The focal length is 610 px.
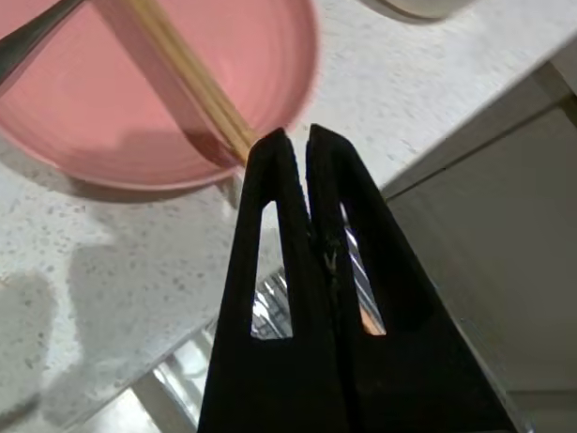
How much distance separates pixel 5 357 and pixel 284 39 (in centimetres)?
22.3

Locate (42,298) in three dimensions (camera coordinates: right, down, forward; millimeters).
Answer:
(-117, 39, 287)

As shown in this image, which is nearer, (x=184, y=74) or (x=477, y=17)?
(x=184, y=74)

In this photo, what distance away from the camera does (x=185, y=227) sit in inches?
12.40

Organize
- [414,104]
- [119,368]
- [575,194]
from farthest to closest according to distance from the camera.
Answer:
[575,194]
[414,104]
[119,368]

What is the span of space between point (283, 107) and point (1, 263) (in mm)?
165

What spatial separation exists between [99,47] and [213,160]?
8.8 centimetres

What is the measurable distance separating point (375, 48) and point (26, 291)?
0.831 feet

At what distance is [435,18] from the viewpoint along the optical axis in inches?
16.38

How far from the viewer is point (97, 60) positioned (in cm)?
31.9

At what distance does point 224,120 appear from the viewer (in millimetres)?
308

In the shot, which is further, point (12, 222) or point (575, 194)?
point (575, 194)

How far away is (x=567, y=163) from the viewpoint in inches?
22.24

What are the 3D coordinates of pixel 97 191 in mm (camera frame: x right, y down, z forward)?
(-98, -13, 307)

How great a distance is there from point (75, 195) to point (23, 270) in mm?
44

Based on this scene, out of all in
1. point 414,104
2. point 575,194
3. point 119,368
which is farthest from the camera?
point 575,194

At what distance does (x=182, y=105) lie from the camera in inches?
12.86

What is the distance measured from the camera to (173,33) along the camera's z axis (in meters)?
0.31

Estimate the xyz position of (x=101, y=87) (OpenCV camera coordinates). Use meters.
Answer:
(-0.099, -0.068, 0.316)

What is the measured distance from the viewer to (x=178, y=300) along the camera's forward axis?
30.4 centimetres

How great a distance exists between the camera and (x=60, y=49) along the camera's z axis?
0.31 meters

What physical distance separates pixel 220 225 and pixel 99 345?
0.08 metres
